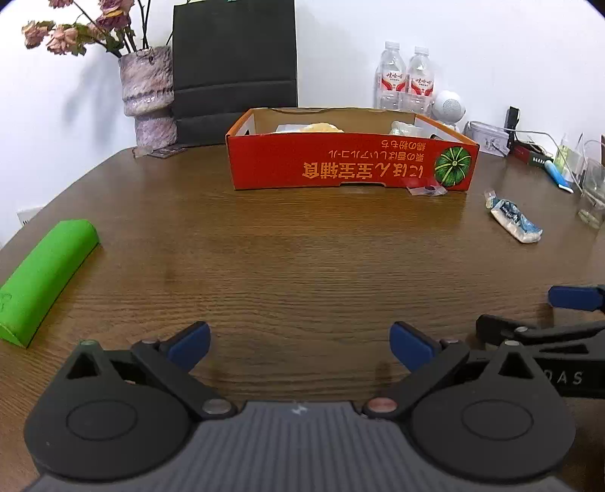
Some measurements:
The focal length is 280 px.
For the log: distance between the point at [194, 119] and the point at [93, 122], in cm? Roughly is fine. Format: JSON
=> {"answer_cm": 40}
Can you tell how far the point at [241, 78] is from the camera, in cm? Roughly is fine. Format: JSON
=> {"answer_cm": 46}
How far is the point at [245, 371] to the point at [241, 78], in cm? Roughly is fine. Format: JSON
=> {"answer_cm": 51}
